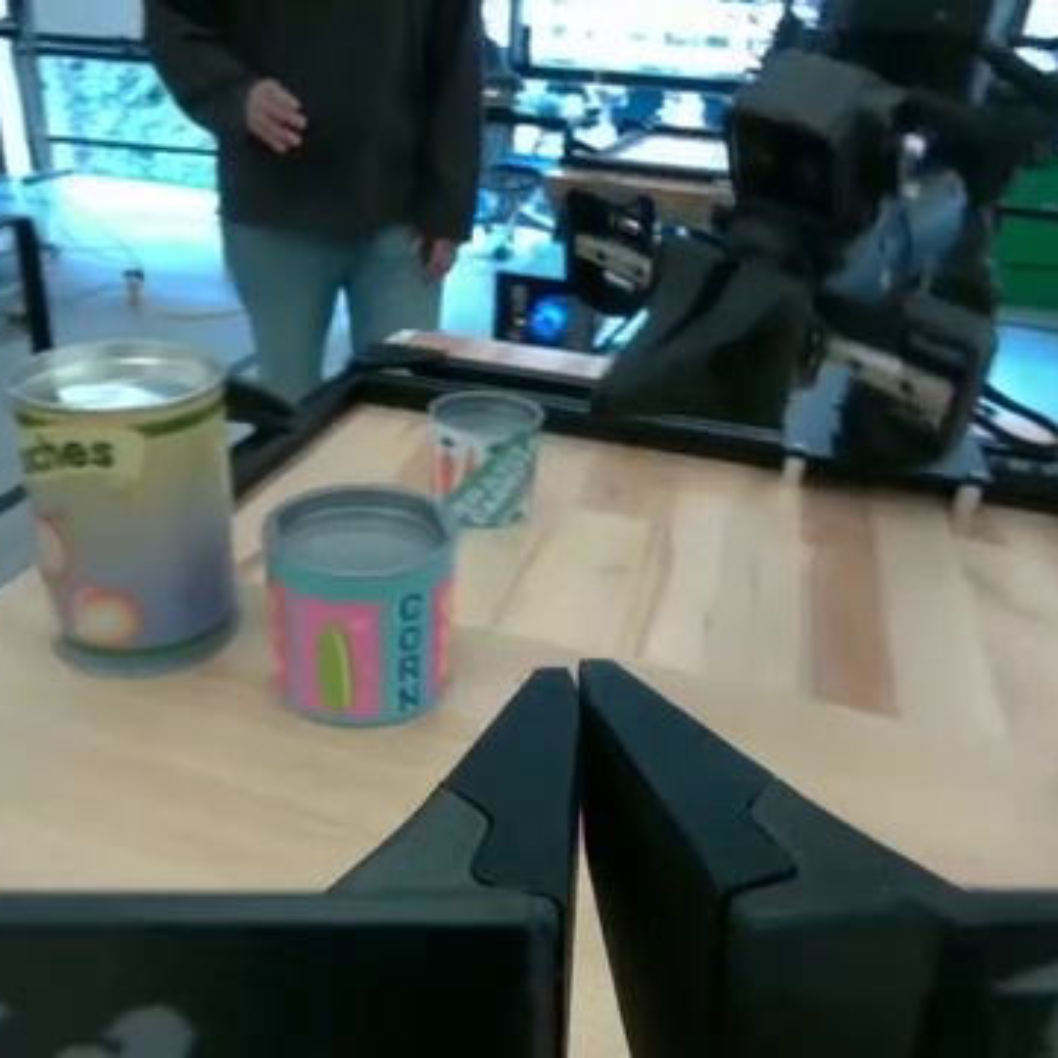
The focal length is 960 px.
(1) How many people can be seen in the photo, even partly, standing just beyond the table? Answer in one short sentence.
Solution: One person is standing just beyond the table.
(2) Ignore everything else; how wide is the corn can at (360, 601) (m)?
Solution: 0.056
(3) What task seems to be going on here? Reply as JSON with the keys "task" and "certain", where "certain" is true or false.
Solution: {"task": "a robot gripper working near items on a wooden table, possibly to pick one up", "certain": false}
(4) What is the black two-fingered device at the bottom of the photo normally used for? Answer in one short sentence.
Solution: It is normally used for gripping and picking up objects.
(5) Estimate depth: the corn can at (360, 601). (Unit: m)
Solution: 0.292
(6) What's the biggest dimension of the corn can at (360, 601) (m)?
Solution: 0.081
